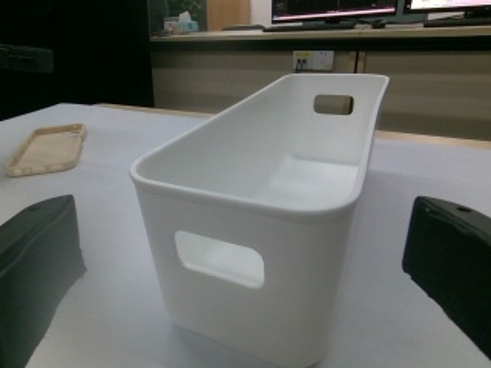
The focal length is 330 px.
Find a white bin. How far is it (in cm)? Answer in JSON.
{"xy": [249, 186], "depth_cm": 29.3}
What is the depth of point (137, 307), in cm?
21.1
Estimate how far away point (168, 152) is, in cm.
17.7
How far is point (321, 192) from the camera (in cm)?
32.0
